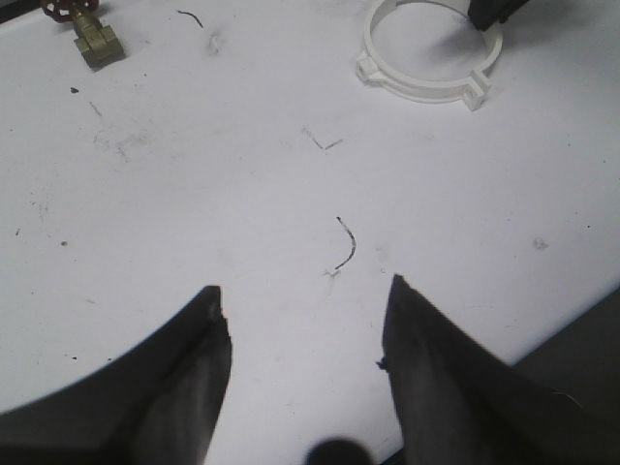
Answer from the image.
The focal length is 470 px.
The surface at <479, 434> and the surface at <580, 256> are 32.1 cm apart.
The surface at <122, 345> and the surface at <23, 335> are 6.9 cm apart.
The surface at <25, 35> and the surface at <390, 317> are 47.3 cm apart.
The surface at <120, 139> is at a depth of 39.5 cm.
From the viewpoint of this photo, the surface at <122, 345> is 32.3 cm away.
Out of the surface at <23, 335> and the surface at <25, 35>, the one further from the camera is the surface at <25, 35>.
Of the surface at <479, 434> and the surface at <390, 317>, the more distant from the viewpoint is the surface at <390, 317>.
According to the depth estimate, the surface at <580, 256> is 34.5 cm from the camera.
